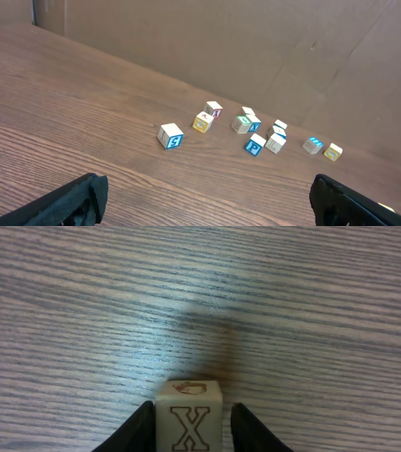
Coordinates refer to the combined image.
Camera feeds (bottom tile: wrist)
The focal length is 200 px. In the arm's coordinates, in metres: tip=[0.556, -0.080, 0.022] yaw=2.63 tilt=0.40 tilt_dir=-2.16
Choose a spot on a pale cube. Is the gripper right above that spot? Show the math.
Pale cube: at (187, 421)
Spot straight below the gripper: (198, 413)
Offset right in the picture: about -0.005 m
Offset up in the picture: about 0.001 m
Picture right, in the arm's axes = (cos(yaw), sin(yaw)) = (cos(2.63), sin(2.63)) = (-0.872, 0.490)
Picture up, in the arm's axes = (-sin(yaw), cos(yaw)) = (-0.490, -0.872)
Move = offset right * picture right + offset up * picture up = -0.005 * (-0.872, 0.490) + 0.001 * (-0.490, -0.872) = (0.004, -0.003) m
New position = tip + move = (0.556, -0.080) + (0.004, -0.003) = (0.560, -0.083) m
Distance to move = sqrt(0.004^2 + (-0.003)^2) = 0.005 m
Lined up (within 0.02 m)? 0.005 < 0.02, so yes
